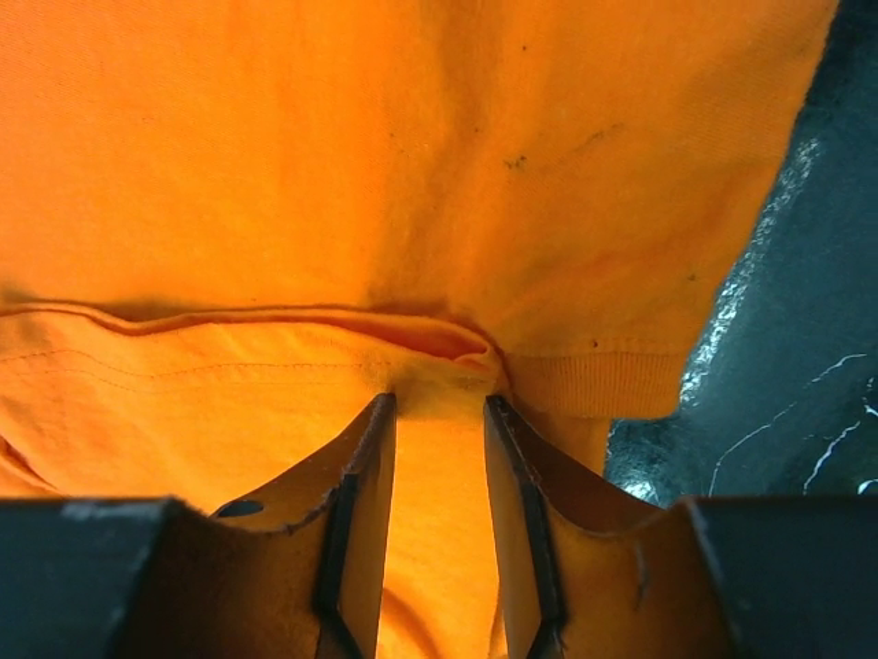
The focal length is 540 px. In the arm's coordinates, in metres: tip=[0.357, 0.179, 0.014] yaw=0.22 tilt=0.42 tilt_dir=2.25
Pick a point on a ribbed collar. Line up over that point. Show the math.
Ribbed collar: at (597, 385)
Where the gripper would land: (438, 405)
Offset right in the image: about 0.041 m
Offset up in the image: about 0.014 m
Image right, in the arm's axes = (cos(yaw), sin(yaw)) = (cos(0.22), sin(0.22)) = (0.976, 0.218)
Image up, in the arm's axes = (-sin(yaw), cos(yaw)) = (-0.218, 0.976)
Move = offset right * image right + offset up * image up = 0.041 * (0.976, 0.218) + 0.014 * (-0.218, 0.976) = (0.037, 0.023) m
New position = tip + move = (0.357, 0.179) + (0.037, 0.023) = (0.394, 0.202) m
Distance to move = sqrt(0.037^2 + 0.023^2) = 0.044 m
Lined up before moving (within 0.02 m)? 0.044 >= 0.02, so no
